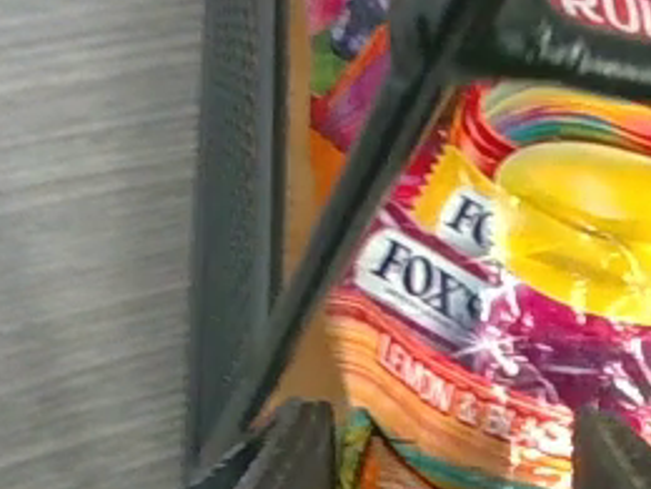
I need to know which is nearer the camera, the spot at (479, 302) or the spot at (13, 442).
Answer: spot at (479, 302)
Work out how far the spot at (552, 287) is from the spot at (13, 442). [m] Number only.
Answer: 0.103
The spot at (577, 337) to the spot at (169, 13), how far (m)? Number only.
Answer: 0.120
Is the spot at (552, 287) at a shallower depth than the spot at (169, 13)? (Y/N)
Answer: Y
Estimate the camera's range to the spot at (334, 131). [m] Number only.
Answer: 0.173
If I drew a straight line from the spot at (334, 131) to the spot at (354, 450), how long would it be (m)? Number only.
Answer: 0.054
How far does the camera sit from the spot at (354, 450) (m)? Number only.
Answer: 0.159
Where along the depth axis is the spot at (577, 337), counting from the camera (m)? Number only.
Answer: 0.161
